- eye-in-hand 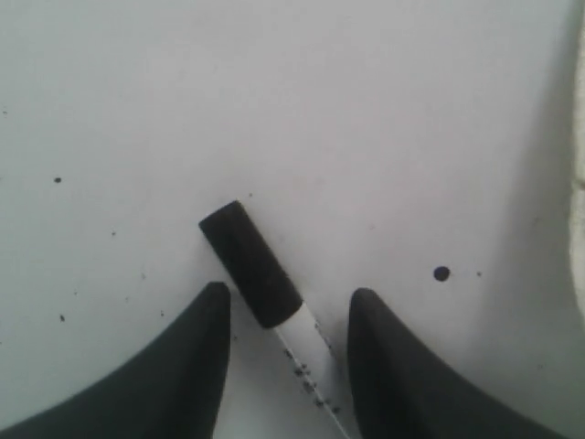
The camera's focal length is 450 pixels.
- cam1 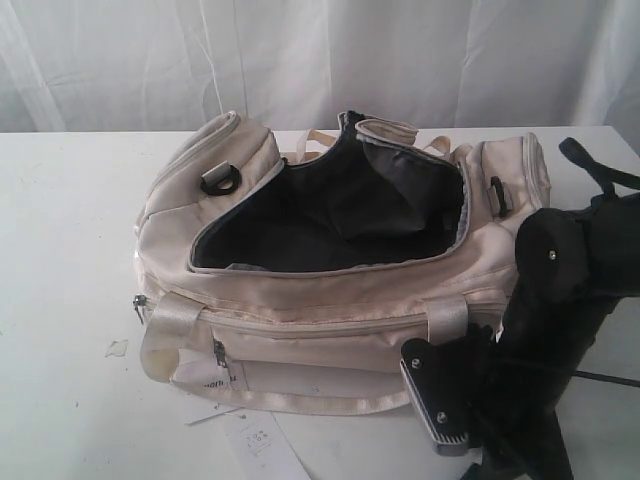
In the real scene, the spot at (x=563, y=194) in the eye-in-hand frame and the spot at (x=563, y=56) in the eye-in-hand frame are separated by 3.3 cm, point to point.
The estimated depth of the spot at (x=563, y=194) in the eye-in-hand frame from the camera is 11.6 cm.
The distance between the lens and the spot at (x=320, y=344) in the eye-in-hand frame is 12.3 cm.
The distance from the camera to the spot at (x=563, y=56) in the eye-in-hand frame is 11.0 cm.
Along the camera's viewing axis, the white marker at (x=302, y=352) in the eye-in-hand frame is 12.1 cm out.
